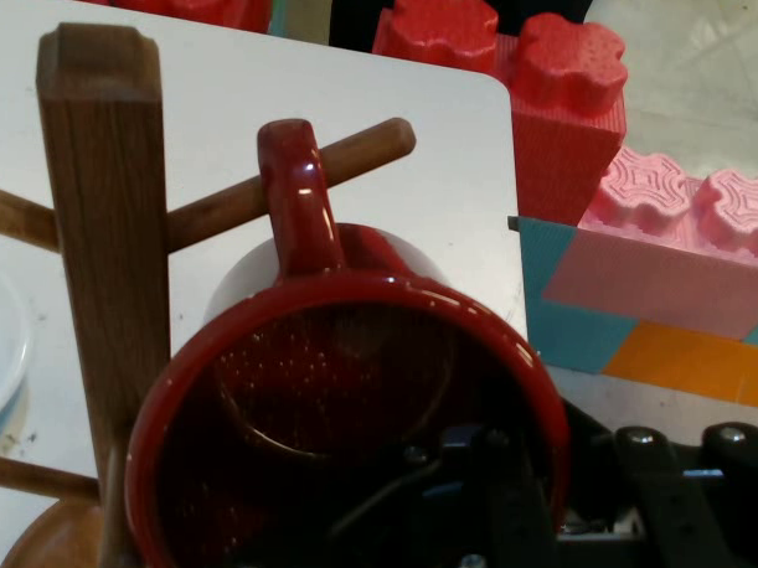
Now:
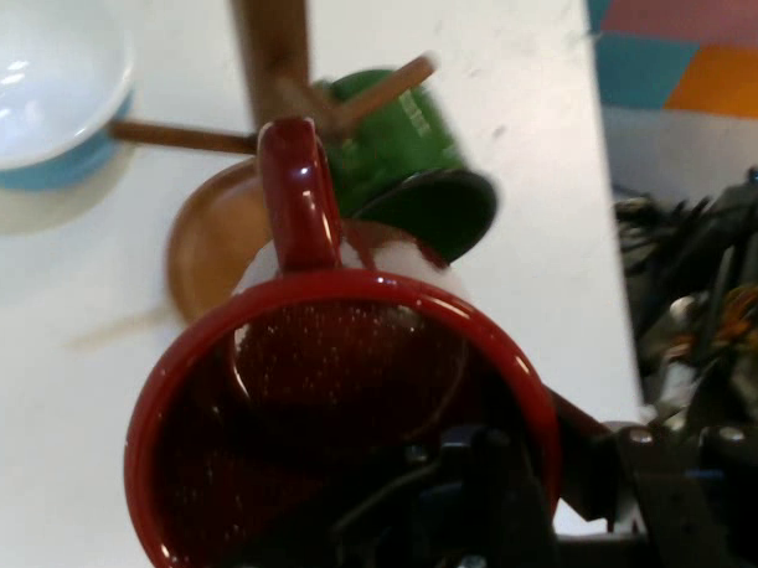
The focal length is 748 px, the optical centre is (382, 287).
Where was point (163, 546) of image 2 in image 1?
moved
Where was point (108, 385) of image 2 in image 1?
out of view
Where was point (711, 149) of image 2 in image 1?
[649, 419]
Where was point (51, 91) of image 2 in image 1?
out of view
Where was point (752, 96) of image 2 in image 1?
[688, 370]
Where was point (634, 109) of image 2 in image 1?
[573, 372]
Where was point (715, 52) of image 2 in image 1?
[650, 329]
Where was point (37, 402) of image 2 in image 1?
out of view
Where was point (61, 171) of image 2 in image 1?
out of view
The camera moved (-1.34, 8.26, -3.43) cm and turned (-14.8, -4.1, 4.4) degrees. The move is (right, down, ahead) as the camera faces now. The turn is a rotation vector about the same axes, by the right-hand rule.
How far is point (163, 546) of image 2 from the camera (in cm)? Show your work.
Match in image 1: it moved, so can't triangulate
Estimated depth ≈ 16.3 cm
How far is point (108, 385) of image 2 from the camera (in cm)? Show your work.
Match in image 1: out of view, so can't triangulate
Estimated depth ≈ 41.6 cm
